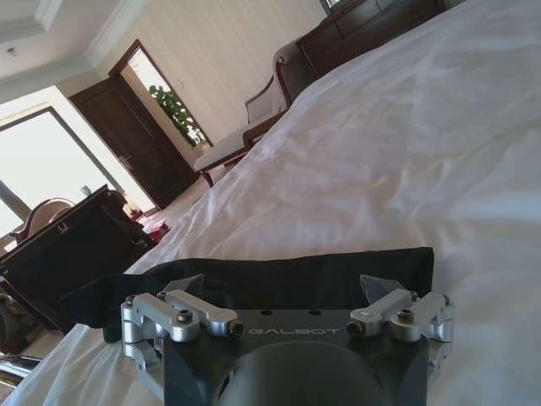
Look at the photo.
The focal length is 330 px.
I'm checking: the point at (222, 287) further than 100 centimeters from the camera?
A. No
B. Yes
A
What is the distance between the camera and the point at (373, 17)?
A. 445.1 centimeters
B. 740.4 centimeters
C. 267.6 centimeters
C
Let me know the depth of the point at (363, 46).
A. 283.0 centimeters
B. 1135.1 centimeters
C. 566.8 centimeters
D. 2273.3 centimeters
A
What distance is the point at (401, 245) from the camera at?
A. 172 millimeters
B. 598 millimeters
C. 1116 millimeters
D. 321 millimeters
D
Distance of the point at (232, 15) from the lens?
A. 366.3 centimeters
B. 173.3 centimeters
A
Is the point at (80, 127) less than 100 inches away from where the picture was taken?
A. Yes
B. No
B
